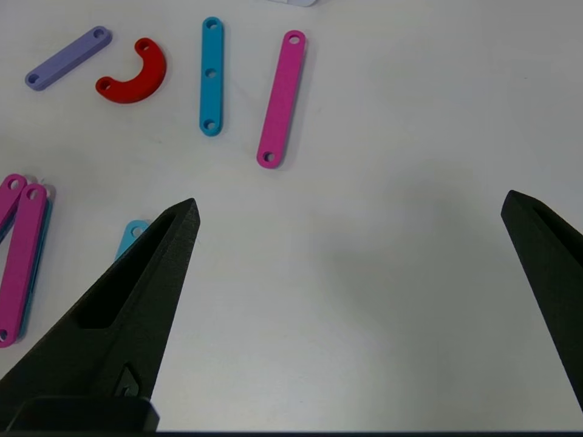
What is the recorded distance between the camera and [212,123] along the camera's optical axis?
1.146ft

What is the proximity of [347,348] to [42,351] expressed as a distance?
23.9 centimetres

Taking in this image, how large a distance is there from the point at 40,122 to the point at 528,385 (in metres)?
0.455

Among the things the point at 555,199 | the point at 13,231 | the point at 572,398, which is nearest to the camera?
the point at 572,398

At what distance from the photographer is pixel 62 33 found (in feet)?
1.306

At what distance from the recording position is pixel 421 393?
27.2 cm

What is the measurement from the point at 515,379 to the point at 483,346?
0.031 metres

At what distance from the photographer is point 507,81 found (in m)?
0.330

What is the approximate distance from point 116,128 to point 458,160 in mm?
296

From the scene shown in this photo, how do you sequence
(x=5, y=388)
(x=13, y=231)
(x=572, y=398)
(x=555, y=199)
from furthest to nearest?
(x=13, y=231) → (x=555, y=199) → (x=572, y=398) → (x=5, y=388)

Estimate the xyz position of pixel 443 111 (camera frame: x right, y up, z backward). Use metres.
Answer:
(0.130, 0.091, -0.329)

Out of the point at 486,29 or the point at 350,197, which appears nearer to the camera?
the point at 350,197

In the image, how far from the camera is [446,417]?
0.266 metres

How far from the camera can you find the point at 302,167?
0.331 metres

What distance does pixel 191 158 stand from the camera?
345 millimetres

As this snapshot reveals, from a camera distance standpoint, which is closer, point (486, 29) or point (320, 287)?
point (320, 287)

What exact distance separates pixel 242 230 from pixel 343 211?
0.272ft

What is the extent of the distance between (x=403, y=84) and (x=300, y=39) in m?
0.099

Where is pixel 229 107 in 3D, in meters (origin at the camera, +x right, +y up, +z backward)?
(-0.053, 0.097, -0.354)

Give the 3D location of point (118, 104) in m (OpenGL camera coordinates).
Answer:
(-0.155, 0.103, -0.369)

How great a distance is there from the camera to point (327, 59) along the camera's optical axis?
356 millimetres

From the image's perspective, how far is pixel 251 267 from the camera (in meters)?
0.313

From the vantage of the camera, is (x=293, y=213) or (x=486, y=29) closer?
(x=293, y=213)
